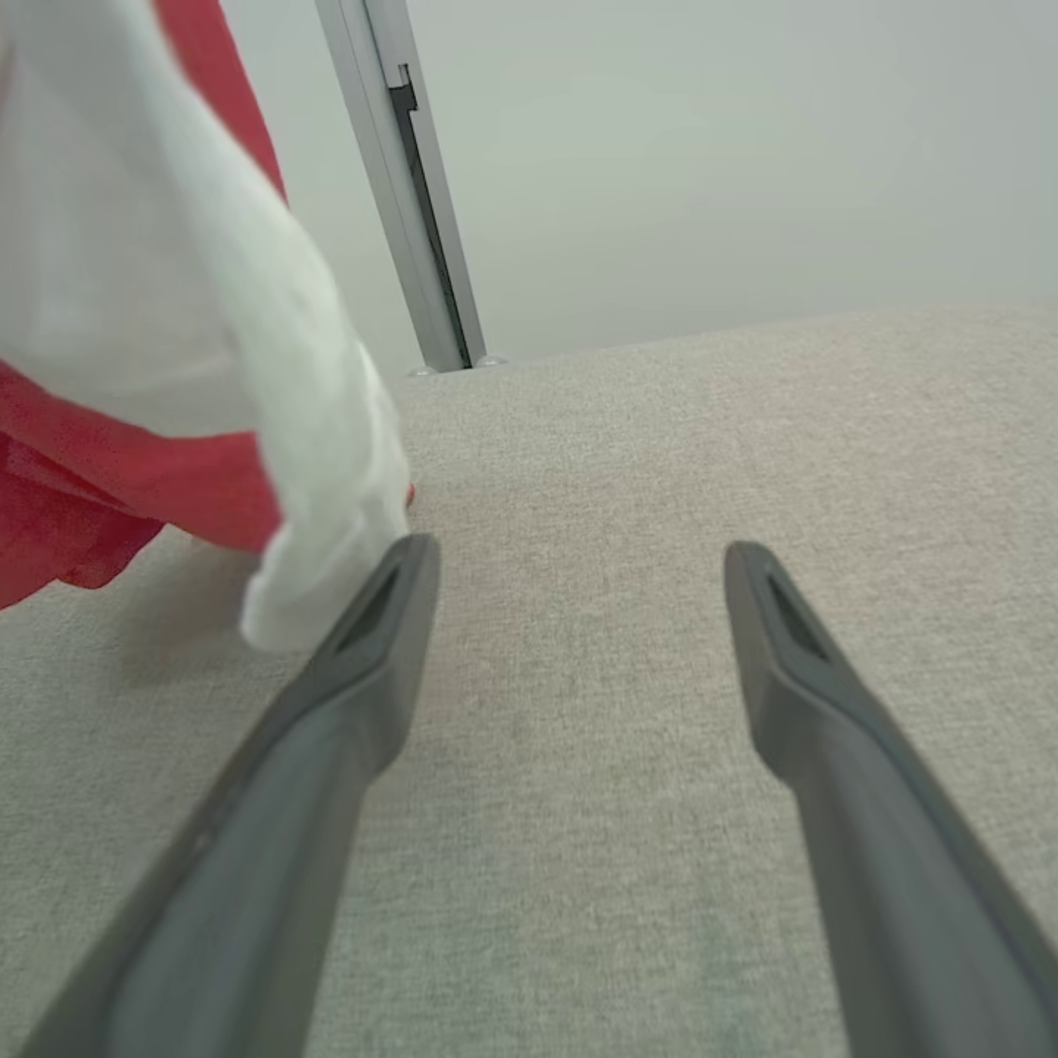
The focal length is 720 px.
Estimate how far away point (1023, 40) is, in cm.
57.1
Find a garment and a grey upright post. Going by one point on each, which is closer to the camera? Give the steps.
Garment: at (50, 294), depth ≈ 11.1 cm
Grey upright post: at (403, 191), depth ≈ 64.5 cm
Comparison: 11.1 < 64.5
Closer to the camera: garment
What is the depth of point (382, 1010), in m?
0.156
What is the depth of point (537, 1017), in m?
0.153
